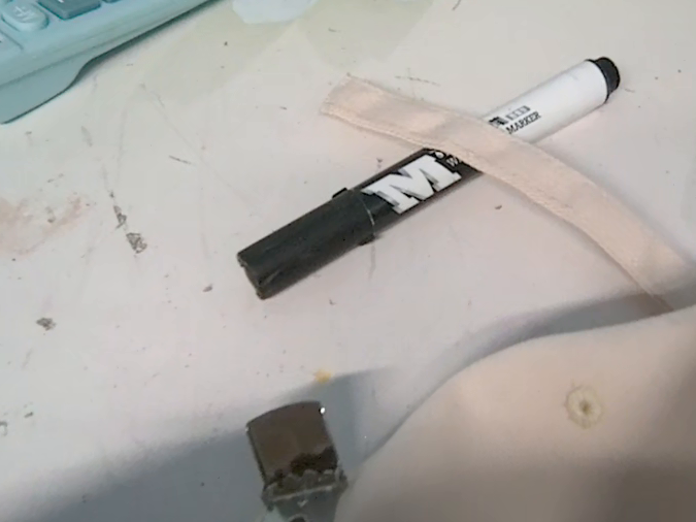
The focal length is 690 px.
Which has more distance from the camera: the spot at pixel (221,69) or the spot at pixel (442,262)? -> spot at pixel (221,69)
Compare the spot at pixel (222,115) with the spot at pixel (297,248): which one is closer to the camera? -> spot at pixel (297,248)
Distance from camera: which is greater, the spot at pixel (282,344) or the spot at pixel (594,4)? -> spot at pixel (594,4)
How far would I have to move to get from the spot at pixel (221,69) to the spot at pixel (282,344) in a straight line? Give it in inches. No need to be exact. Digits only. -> 5
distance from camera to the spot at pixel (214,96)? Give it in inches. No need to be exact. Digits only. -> 11
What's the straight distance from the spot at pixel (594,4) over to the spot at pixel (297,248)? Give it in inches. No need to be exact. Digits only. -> 7
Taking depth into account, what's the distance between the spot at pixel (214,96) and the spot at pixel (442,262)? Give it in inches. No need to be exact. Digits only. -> 4
